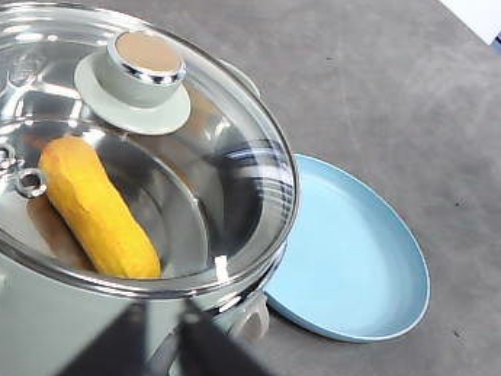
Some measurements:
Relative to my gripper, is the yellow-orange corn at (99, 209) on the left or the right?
left
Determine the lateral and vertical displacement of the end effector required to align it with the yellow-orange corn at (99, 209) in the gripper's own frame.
4cm to the left; 9cm down
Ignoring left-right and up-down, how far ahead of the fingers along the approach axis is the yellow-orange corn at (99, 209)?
29cm
